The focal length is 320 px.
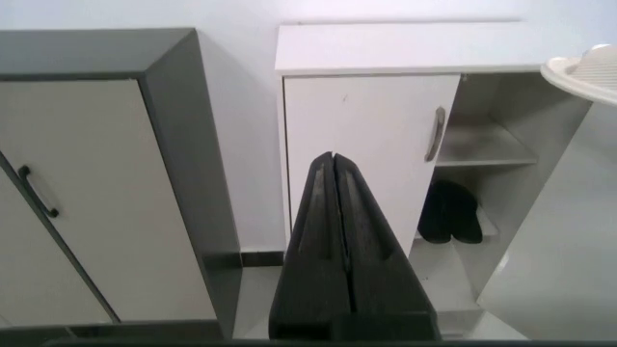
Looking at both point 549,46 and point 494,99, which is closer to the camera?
point 549,46

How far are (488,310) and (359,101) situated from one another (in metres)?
0.674

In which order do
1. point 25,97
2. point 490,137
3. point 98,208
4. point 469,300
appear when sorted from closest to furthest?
1. point 25,97
2. point 98,208
3. point 490,137
4. point 469,300

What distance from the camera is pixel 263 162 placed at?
0.839m

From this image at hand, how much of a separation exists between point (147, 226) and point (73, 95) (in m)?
0.253

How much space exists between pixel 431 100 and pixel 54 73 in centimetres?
52.0

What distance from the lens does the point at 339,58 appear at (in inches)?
18.05

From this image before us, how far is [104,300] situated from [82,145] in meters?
0.428

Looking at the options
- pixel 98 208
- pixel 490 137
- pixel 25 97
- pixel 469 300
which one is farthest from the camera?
pixel 469 300

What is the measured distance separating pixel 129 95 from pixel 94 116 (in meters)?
0.065

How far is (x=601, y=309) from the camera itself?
60.9cm

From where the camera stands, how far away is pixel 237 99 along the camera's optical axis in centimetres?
73.8

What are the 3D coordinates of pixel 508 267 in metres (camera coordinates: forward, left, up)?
(0.704, -0.444, -0.202)

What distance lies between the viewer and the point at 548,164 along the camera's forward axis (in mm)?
582

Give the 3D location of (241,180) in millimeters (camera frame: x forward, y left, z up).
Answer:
(874, 188, -10)

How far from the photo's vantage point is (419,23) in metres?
0.642

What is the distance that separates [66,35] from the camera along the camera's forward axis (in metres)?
0.593

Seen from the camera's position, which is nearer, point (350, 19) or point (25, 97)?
point (25, 97)

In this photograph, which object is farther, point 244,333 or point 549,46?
point 244,333

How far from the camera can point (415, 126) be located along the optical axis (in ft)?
1.576

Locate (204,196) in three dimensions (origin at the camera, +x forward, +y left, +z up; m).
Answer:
(0.684, 0.227, -0.041)

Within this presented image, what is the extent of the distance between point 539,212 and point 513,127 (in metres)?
0.187

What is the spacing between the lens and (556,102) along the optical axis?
0.563 metres
